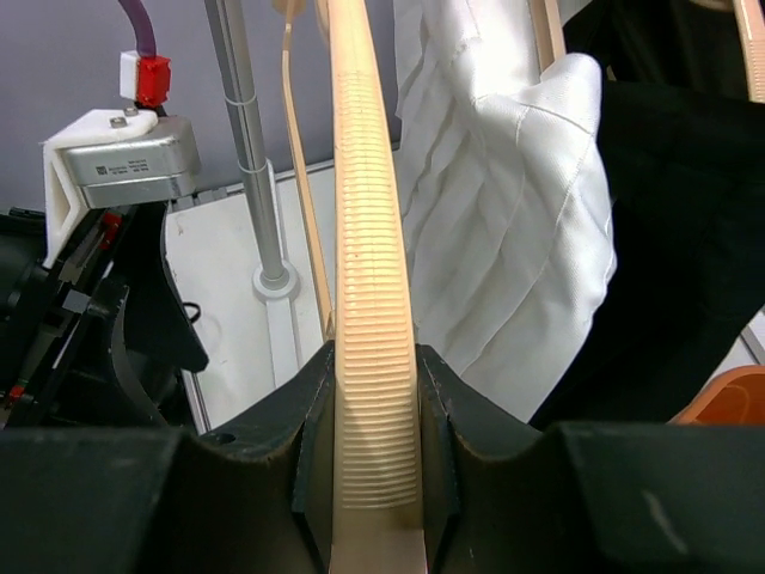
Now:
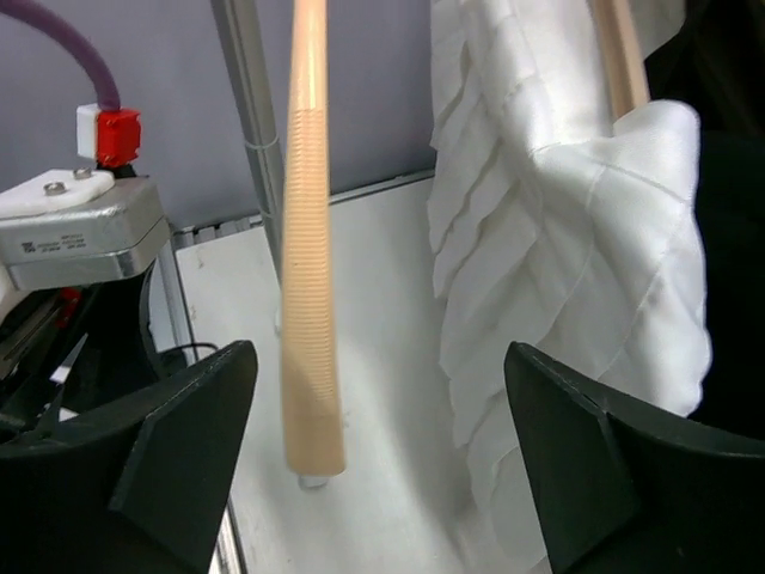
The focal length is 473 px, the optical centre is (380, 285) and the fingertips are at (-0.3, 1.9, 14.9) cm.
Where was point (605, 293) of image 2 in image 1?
[533, 214]
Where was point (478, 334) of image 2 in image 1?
[442, 280]
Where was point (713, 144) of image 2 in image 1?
[616, 91]
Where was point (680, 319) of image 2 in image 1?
[588, 228]
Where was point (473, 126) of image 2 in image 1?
[432, 90]
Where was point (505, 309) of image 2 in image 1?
[463, 250]
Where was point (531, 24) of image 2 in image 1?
out of view
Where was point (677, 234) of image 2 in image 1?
[583, 159]
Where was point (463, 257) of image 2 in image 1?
[426, 212]
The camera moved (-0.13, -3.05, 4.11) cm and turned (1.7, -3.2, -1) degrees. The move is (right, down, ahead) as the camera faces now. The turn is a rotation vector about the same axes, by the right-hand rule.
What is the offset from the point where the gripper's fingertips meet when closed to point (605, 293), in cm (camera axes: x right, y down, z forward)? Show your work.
In image 1: (533, 214)
Lens distortion: small
Without the rotation = (533, 214) rotated by (-1.7, 3.2, 1) degrees = (563, 230)
Parallax in y = 230 − 293 = -63 px
Pixels from centre = 230 − 285 = -55 px
Depth = (focal length × move down − pixels from centre × move ahead) ÷ parallax = (473 × (-3.05) − (-55) × 4.11) ÷ (-63) = (-1442.65 − (-226.05)) ÷ (-63) = -1216.6 ÷ (-63) = 19.3 cm
Right of the camera = (x − centre x) × depth ÷ focal length = (605 − 380) × 19.3 ÷ 473 = 9.2 cm
Down from the camera = (y − centre y) × depth ÷ focal length = (293 − 285) × 19.3 ÷ 473 = 0.3 cm
Offset = (right, down, depth) − fingertips = (9.2, 0.3, 19.3) − (-0.3, 1.9, 14.9) = (9.5, -1.6, 4.4) cm
Between the fingers? no
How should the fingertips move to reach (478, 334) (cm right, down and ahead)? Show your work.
In image 1: (442, 280)
Lens distortion: small
Without the rotation = (442, 280) rotated by (-1.7, 3.2, 1) degrees = (469, 295)
Parallax in y = 295 − 334 = -39 px
Pixels from centre = 295 − 285 = 10 px
Depth = (focal length × move down − pixels from centre × move ahead) ÷ parallax = (473 × (-3.05) − 10 × 4.11) ÷ (-39) = (-1442.65 − 41.1) ÷ (-39) = -1483.75 ÷ (-39) = 38.0 cm
Right of the camera = (x − centre x) × depth ÷ focal length = (478 − 380) × 38.0 ÷ 473 = 7.9 cm
Down from the camera = (y − centre y) × depth ÷ focal length = (334 − 285) × 38.0 ÷ 473 = 3.9 cm
Offset = (right, down, depth) − fingertips = (7.9, 3.9, 38.0) − (-0.3, 1.9, 14.9) = (8.2, 2.0, 23.1) cm
Between the fingers? no
